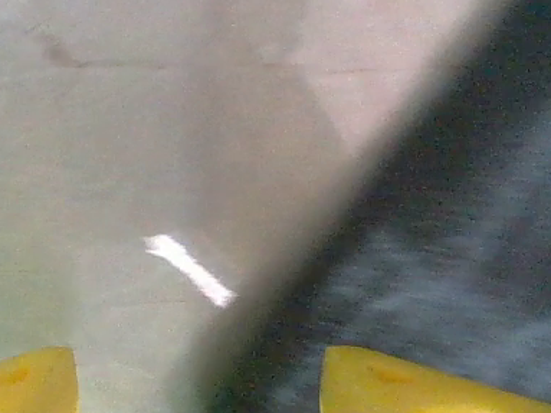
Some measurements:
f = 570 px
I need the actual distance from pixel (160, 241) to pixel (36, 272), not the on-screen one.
2 centimetres
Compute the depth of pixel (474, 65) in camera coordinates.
9 centimetres
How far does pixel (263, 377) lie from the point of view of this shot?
11 centimetres
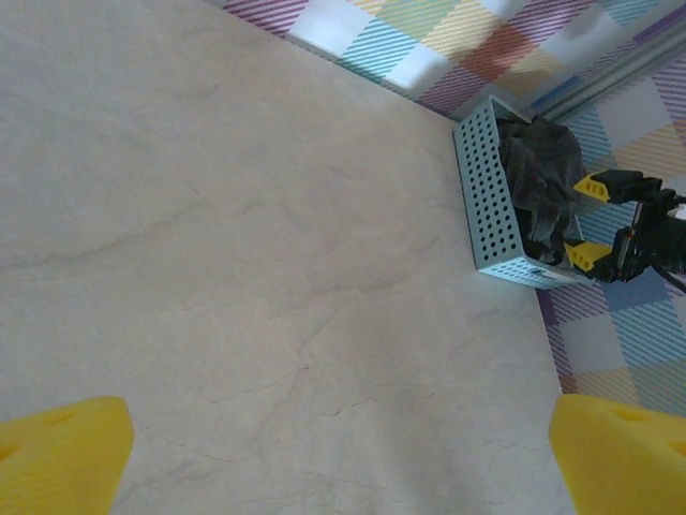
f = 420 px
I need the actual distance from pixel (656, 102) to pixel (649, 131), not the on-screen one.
5 centimetres
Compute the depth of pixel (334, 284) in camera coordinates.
46 centimetres
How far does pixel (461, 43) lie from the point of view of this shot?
62 centimetres
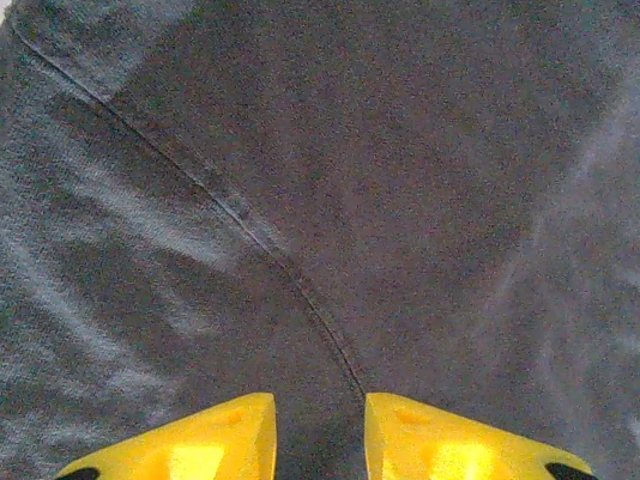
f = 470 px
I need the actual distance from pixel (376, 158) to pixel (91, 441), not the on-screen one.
14 centimetres
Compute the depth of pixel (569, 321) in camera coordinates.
21 centimetres
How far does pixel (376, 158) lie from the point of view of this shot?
16 centimetres
